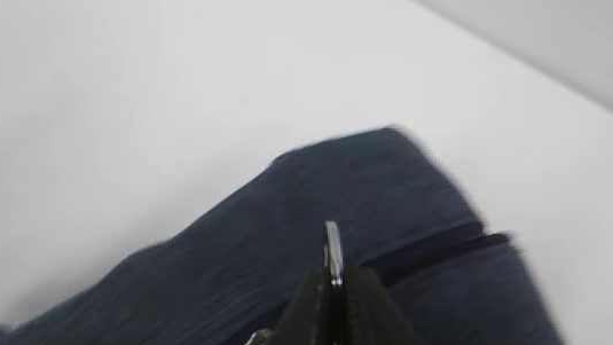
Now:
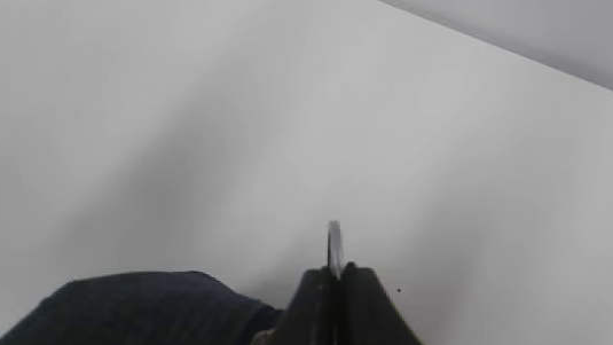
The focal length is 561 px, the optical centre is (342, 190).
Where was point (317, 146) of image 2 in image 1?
[446, 152]
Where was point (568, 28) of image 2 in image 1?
out of view
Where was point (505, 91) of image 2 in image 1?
[612, 135]
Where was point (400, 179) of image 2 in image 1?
[515, 190]
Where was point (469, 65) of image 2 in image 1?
[581, 109]
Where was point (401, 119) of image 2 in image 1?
[519, 143]
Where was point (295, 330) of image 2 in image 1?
on the gripper
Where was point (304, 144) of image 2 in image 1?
[434, 149]
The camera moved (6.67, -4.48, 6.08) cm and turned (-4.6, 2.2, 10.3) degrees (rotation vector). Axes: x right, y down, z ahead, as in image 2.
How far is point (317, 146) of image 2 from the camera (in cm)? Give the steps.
In image 1: (446, 152)
Lens distortion: small
With the camera's turn undone = (446, 152) rotated by (4.6, -2.2, -10.3) degrees = (412, 91)
Shift in x = 412 − 317 = 95 px
Pixels from centre = 412 − 342 = 70 px
Depth = (focal length × move right − pixels from centre × move ahead) ÷ shift = (561 × 6.67 − 70 × 6.08) ÷ 95 = (3741.87 − 425.6) ÷ 95 = 3316.27 ÷ 95 = 34.9 cm
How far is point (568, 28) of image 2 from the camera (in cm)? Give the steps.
In image 1: out of view, so can't triangulate
Depth by eye ≈ 35.0 cm
